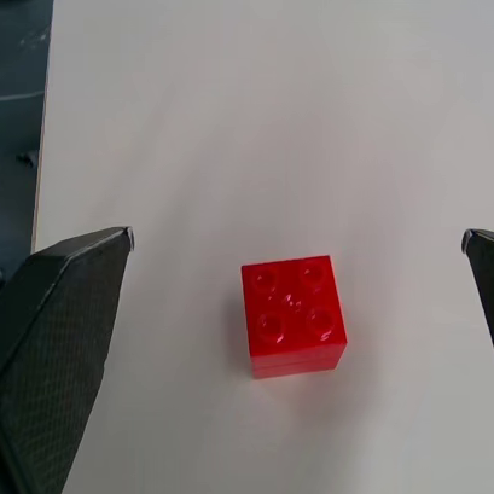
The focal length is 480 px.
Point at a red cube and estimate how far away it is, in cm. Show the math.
Location: (296, 335)
Opposite edges: (247, 322), (340, 310)
Size in pixels = √((340 - 247)² + (322 - 310)²) = 94 px
Real size ≈ 3.0 cm
Depth = focal length · real size / size in pixels = 480 · 3.0 / 94 = 15.3 cm
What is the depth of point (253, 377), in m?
0.172
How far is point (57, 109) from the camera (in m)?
0.249
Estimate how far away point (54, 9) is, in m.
0.300
